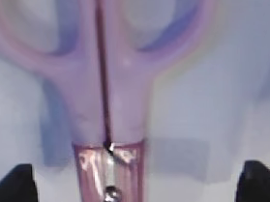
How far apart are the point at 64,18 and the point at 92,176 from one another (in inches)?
1.74

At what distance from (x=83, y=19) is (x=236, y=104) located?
46 mm

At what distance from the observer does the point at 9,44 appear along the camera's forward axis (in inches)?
4.43

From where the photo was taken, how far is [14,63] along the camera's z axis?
11.8 cm

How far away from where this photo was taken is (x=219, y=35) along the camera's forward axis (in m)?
0.115

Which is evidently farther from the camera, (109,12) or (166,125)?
(166,125)

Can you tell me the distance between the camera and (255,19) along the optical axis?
0.113 metres

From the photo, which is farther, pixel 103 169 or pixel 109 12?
pixel 103 169

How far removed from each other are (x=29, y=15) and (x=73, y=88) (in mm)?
21

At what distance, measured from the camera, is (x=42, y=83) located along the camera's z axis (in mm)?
120

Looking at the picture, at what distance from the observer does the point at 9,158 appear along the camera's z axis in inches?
5.17

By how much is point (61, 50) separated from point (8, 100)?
0.066ft

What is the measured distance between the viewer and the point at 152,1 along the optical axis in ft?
0.361

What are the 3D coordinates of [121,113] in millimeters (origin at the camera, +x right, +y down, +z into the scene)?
(-3, 3, 119)

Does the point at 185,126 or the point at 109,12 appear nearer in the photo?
the point at 109,12

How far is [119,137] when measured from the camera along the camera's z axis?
122 mm

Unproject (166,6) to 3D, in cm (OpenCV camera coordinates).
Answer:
(0.8, -2.2, 11.1)
